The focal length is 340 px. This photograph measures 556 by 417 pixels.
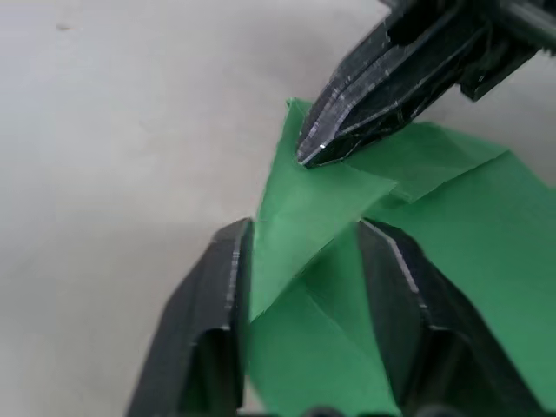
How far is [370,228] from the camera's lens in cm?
9.1

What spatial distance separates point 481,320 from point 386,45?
0.087 m

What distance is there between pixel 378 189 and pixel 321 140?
2.7 centimetres

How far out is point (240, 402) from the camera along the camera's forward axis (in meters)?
0.072

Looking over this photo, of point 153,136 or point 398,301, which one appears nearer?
point 398,301

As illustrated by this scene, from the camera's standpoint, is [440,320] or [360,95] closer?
[440,320]

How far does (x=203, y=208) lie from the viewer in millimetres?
141

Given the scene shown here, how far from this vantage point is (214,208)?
0.463ft

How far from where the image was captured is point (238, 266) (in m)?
0.072

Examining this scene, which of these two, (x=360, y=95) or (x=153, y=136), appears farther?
(x=153, y=136)

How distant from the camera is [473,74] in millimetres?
118

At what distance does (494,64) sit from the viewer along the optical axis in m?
0.119

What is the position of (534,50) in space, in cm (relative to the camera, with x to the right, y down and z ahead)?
(8.6, -5.2, 11.3)

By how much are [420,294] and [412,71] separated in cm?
7.6

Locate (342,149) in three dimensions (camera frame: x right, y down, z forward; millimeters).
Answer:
(23, -21, 124)

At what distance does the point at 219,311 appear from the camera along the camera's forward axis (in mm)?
62

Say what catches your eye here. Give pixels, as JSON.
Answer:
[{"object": "green sheet", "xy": [313, 218]}]

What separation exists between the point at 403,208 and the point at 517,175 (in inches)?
2.73
